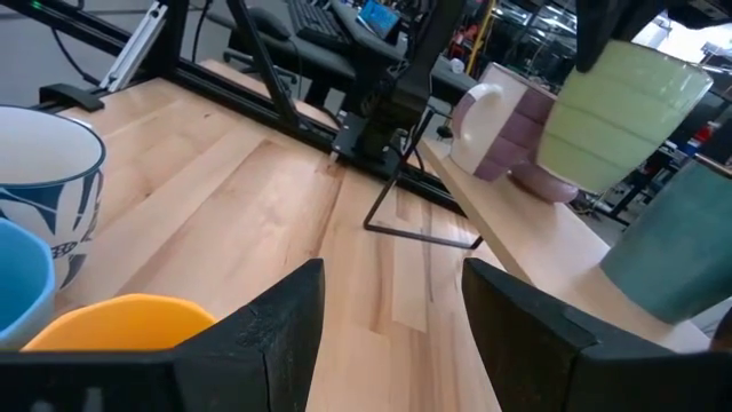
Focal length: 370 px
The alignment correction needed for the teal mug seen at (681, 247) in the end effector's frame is 10 inches to the right and 3 inches down.
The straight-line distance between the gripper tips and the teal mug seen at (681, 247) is 12 inches.
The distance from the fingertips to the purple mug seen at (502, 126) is 11 inches.
